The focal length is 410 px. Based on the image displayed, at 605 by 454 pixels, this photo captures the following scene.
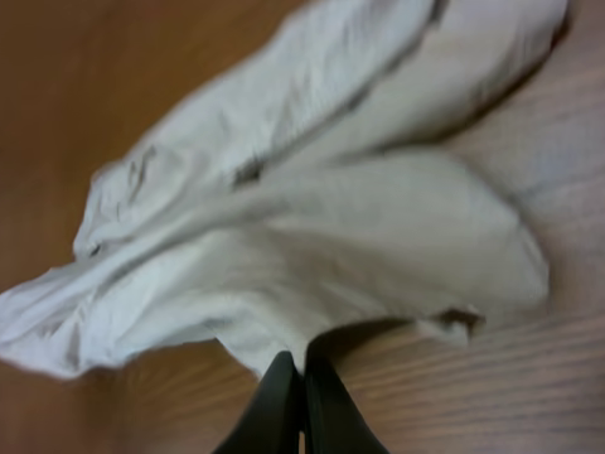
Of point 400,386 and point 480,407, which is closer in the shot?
point 480,407

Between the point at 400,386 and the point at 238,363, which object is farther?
the point at 238,363

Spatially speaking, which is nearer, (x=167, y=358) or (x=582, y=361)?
(x=582, y=361)

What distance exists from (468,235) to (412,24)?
0.158 m

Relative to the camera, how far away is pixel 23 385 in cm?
74.4

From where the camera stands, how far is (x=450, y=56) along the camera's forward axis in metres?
0.289

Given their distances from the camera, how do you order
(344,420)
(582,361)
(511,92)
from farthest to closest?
1. (511,92)
2. (582,361)
3. (344,420)

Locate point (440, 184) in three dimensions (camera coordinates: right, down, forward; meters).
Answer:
(0.097, -0.030, 0.287)

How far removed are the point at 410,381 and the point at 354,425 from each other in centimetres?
30.0

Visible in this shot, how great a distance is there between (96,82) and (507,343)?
66.3 centimetres

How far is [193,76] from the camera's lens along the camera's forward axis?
1.655 ft

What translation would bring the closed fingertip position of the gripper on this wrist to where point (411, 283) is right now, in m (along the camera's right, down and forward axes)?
(0.078, 0.005, 0.194)

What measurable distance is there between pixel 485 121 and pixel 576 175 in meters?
0.073

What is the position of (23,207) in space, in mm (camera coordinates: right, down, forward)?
(-535, -37, 773)

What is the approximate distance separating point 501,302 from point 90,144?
2.033 ft

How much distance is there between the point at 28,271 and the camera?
74.9 cm

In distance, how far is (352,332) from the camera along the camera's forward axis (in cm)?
36.5

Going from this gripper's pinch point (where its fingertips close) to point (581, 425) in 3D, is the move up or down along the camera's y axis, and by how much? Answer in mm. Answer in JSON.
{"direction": "down", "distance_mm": 96}

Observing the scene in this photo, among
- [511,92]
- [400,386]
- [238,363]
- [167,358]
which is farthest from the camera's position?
[167,358]

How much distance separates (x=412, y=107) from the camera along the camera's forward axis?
0.977ft

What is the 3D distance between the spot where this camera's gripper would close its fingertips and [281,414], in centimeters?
3.2

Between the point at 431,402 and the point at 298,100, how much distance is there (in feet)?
0.868

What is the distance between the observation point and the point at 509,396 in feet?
0.957

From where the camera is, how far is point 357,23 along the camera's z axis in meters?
0.312

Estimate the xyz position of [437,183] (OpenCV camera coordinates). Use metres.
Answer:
(0.095, -0.031, 0.287)

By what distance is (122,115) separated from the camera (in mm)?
590

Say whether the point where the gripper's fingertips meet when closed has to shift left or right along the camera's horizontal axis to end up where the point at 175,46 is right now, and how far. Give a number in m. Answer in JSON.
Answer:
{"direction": "left", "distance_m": 0.164}
